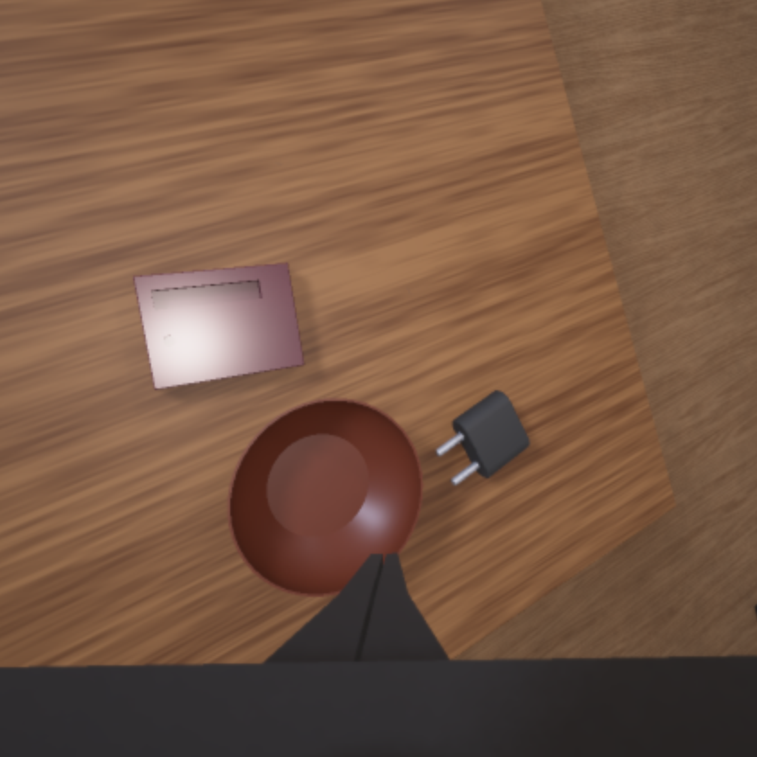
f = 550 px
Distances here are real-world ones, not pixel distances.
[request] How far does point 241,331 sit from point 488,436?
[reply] approximately 13.6 centimetres
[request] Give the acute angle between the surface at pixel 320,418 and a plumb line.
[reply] approximately 44°
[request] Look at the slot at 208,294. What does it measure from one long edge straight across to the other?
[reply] approximately 0.8 centimetres
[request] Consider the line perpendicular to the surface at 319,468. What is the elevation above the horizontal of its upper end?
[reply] approximately 90°
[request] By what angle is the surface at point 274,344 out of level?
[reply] approximately 0°
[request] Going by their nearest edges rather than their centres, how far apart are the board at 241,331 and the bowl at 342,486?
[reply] approximately 2.1 centimetres
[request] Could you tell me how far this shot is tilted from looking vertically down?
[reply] approximately 20°
